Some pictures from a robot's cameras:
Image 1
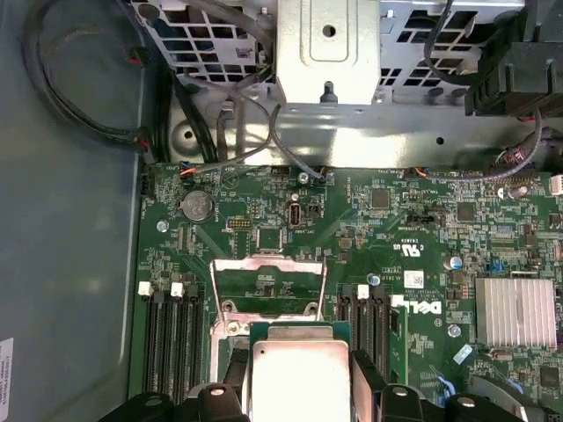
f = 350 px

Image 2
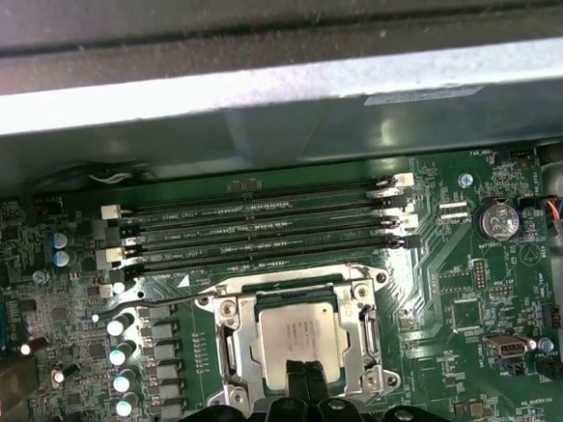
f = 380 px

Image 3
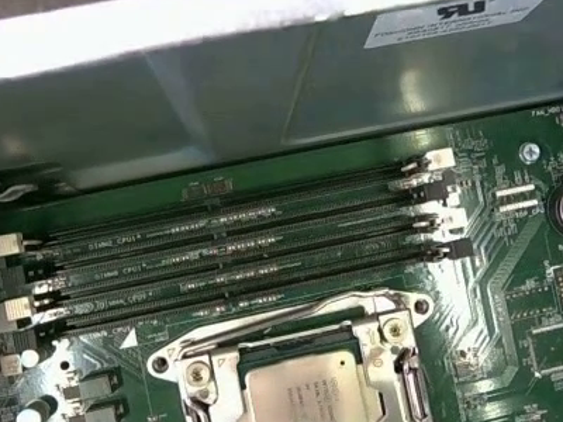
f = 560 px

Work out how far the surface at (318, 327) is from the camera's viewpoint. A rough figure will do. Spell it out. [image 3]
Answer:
nineteen centimetres
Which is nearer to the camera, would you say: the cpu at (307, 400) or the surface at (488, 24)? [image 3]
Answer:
the surface at (488, 24)
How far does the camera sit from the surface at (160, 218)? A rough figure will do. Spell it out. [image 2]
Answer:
twenty centimetres
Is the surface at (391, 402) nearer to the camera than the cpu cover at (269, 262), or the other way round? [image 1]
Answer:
the surface at (391, 402)
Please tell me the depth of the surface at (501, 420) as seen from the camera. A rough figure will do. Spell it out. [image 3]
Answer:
twenty centimetres
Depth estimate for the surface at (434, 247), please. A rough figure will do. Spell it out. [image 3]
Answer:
nineteen centimetres
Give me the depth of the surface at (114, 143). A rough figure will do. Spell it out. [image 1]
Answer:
eighteen centimetres
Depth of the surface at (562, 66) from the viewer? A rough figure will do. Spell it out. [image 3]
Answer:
fifteen centimetres
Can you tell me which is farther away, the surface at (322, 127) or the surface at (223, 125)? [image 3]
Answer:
the surface at (322, 127)
